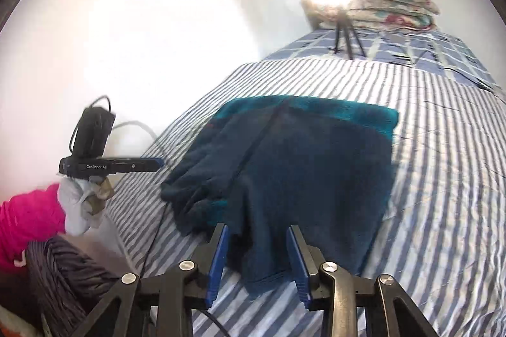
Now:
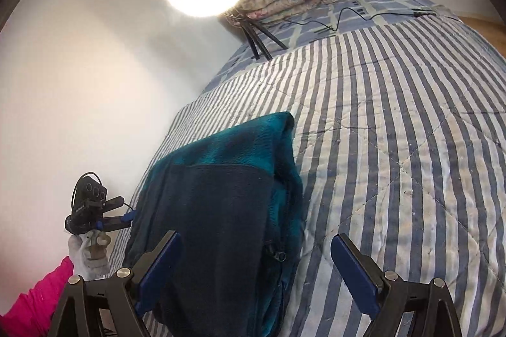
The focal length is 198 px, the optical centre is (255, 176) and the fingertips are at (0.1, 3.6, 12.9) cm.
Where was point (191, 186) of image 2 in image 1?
[324, 131]
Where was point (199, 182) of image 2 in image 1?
[334, 131]
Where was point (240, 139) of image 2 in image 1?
[371, 113]
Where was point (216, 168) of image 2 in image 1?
[356, 125]
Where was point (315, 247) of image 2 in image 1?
[396, 215]
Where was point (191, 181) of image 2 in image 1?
[321, 127]
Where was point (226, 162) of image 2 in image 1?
[362, 124]
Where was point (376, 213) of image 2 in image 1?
[436, 205]
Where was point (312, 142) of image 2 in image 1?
[396, 142]
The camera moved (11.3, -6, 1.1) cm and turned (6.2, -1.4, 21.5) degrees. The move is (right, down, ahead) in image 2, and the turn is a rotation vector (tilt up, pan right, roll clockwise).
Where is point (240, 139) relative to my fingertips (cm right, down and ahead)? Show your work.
In image 1: (371, 113)
Lens distortion: too large to triangulate
Estimated depth ≈ 20.2 cm
Right of the camera = (x − centre x) × depth ÷ focal length = (240 − 255) × 20.2 ÷ 198 = -1.5 cm
Down from the camera = (y − centre y) × depth ÷ focal length = (139 − 176) × 20.2 ÷ 198 = -3.8 cm
From the fingertips = (right, down, depth) − fingertips = (-1.5, -3.8, 20.2) − (0.1, 3.6, 12.9) = (-1.6, -7.4, 7.3) cm
Would the fingertips close on that exact spot? no
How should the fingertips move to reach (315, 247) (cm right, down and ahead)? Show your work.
In image 1: (396, 215)
Lens distortion: too large to triangulate
Estimated depth ≈ 19.2 cm
Right of the camera ≈ 6.4 cm
Down from the camera ≈ 7.5 cm
From the fingertips = (right, down, depth) − fingertips = (6.4, 7.5, 19.2) − (0.1, 3.6, 12.9) = (6.3, 3.9, 6.3) cm
Would the fingertips close on that exact spot? no
